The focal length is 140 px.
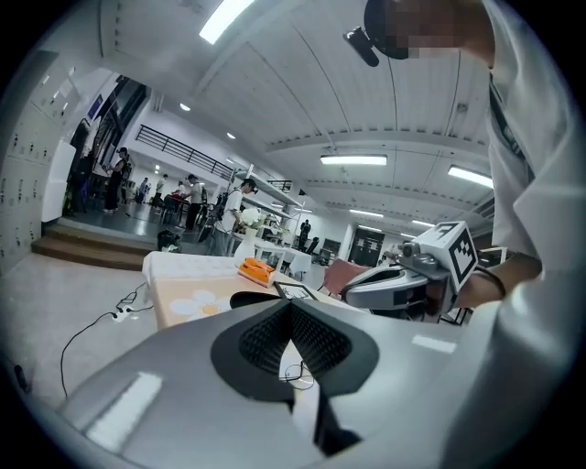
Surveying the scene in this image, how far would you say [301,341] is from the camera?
8.6 cm

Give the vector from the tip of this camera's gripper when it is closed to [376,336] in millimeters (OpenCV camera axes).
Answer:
(32, -5, -62)

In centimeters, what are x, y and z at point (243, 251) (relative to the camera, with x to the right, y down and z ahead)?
(-22.7, 9.4, 64.5)

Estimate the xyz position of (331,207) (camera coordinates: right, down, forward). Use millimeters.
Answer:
(1527, -895, 4880)

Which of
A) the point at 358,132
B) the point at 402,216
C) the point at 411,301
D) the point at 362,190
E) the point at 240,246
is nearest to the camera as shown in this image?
the point at 411,301

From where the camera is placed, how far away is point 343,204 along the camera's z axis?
4805 millimetres

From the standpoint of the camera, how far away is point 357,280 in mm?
180

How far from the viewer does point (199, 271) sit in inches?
17.87

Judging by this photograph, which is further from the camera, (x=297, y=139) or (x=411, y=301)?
(x=297, y=139)

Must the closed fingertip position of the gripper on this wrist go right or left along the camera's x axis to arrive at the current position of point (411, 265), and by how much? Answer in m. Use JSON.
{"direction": "right", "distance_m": 0.166}

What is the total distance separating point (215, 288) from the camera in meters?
0.396

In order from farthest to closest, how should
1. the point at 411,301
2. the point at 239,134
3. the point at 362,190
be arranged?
the point at 362,190, the point at 239,134, the point at 411,301

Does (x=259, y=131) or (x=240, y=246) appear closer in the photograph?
(x=240, y=246)

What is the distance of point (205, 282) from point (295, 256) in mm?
2455

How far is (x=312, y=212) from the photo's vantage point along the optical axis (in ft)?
17.353

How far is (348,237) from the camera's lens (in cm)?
485.1

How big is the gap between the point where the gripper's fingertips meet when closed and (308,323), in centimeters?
3.0

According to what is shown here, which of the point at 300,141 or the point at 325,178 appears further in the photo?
the point at 325,178

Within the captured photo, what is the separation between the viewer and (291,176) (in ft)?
13.038

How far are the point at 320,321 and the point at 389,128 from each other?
259.1 cm

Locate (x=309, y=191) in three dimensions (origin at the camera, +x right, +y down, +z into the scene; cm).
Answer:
(64.7, -136.9, 458.3)

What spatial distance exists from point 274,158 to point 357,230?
3982mm

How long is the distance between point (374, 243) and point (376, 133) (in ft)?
13.532

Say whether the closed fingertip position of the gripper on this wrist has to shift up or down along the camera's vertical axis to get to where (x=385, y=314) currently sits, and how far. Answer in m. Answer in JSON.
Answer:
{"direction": "down", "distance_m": 0.062}

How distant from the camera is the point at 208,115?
1851mm

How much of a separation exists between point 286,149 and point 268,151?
0.487 metres

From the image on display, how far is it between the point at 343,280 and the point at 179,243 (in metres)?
2.835
